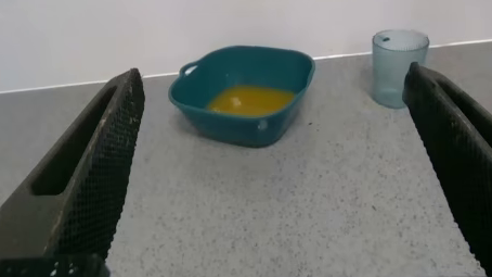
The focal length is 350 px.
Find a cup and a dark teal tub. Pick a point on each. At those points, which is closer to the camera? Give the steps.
Cup: pixel (412, 43), depth: about 57.4 cm
Dark teal tub: pixel (238, 65), depth: about 67.8 cm
Depths: 57.4 < 67.8
Answer: cup
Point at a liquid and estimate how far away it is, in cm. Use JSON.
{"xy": [248, 100], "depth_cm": 64.8}
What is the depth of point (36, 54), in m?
0.788
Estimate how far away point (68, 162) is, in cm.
8.3
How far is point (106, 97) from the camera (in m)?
0.101
